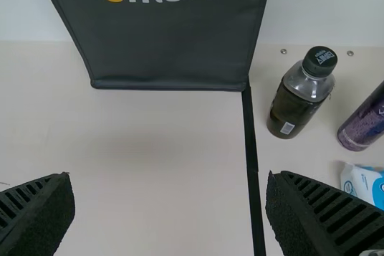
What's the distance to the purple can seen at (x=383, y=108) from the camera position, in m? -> roughly 0.397 m
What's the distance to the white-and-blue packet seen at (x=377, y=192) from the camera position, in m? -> roughly 0.421 m
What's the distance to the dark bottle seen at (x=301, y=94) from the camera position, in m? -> roughly 0.402 m
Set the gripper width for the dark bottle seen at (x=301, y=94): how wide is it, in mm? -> roughly 69 mm
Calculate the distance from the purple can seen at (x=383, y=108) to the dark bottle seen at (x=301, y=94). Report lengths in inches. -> roughly 4.7 in
